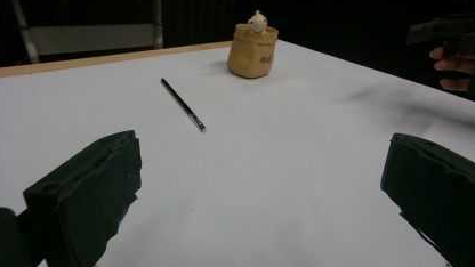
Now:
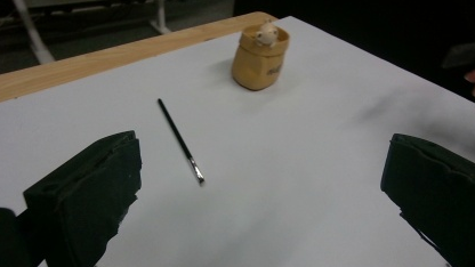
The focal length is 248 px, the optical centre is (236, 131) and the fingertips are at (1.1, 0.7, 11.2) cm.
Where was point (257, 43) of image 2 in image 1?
[250, 32]
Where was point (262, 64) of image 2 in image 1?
[254, 51]
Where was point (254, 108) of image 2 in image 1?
[249, 93]
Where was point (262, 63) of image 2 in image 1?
[254, 50]
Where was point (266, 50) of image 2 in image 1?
[258, 38]
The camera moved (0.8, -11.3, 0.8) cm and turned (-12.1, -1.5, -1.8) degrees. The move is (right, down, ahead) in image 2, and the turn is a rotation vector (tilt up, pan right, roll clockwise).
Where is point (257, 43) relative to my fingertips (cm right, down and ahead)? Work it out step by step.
Match in image 1: (250, 32)
Lens distortion: small
Without the rotation = (250, 32) rotated by (12.1, 1.5, 1.8) degrees = (263, -35)
Shift in y = -35 − 43 = -78 px
Pixels from centre = -35 − 131 = -166 px
Depth = (focal length × move down − pixels from centre × move ahead) ÷ shift = (248 × (-11.3) − (-166) × 0.8) ÷ (-78) = (-2802.4 − (-132.8)) ÷ (-78) = -2669.6 ÷ (-78) = 34.2 cm
Right of the camera = (x − centre x) × depth ÷ focal length = (257 − 236) × 34.2 ÷ 248 = 2.9 cm
Down from the camera = (y − centre y) × depth ÷ focal length = (43 − 131) × 34.2 ÷ 248 = -12.1 cm
From the fingertips = (right, down, depth) − fingertips = (2.9, -12.1, 34.2) − (1.1, 0.7, 11.2) = (1.8, -12.8, 23.0) cm
Between the fingers? no
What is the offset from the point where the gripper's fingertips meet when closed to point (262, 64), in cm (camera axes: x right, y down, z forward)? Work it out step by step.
Match in image 1: (254, 51)
Lens distortion: small
Without the rotation = (254, 51) rotated by (12.1, 1.5, 1.8) degrees = (266, -12)
Shift in y = -12 − 64 = -76 px
Pixels from centre = -12 − 131 = -143 px
Depth = (focal length × move down − pixels from centre × move ahead) ÷ shift = (248 × (-11.3) − (-143) × 0.8) ÷ (-76) = (-2802.4 − (-114.4)) ÷ (-76) = -2688 ÷ (-76) = 35.4 cm
Right of the camera = (x − centre x) × depth ÷ focal length = (262 − 236) × 35.4 ÷ 248 = 3.7 cm
Down from the camera = (y − centre y) × depth ÷ focal length = (64 − 131) × 35.4 ÷ 248 = -9.6 cm
From the fingertips = (right, down, depth) − fingertips = (3.7, -9.6, 35.4) − (1.1, 0.7, 11.2) = (2.6, -10.3, 24.2) cm
Between the fingers? no
